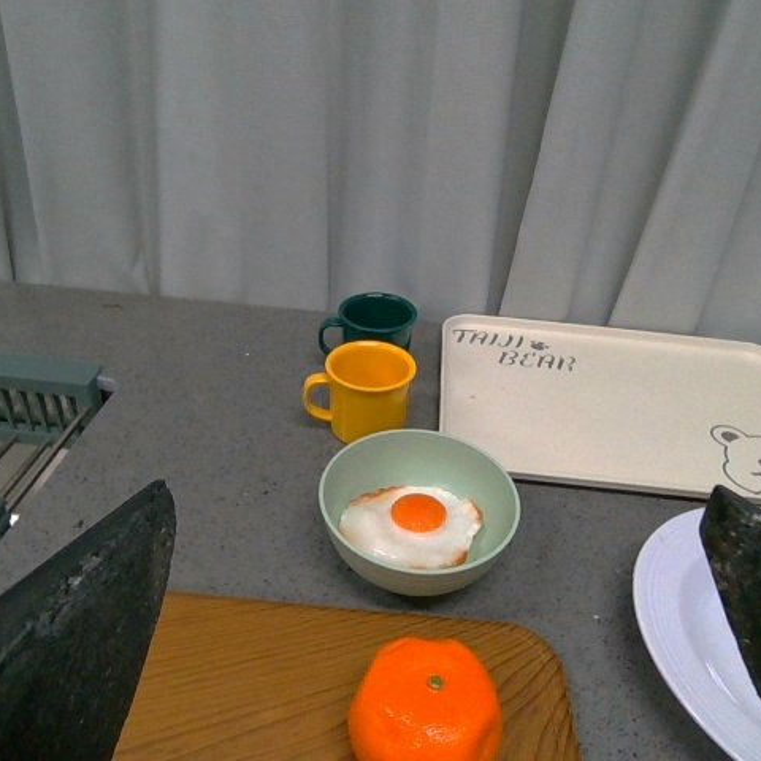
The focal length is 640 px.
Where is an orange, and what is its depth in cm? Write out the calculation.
Pixel: (425, 701)
Opposite edges: (354, 698), (498, 698)
Span in the image = 498 - 354 = 144 px
Real span ≈ 6.9 cm
Distance = focal length · real span / span in the image = 640 · 6.9 / 144 = 30.7 cm
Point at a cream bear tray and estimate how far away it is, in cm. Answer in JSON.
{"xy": [631, 414], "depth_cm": 61.7}
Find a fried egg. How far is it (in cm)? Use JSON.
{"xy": [416, 525], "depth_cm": 44.2}
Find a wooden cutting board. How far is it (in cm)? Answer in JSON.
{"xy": [282, 674], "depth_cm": 36.0}
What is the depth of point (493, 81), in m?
0.599
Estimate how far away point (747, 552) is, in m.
0.088
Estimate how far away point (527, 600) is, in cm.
42.9
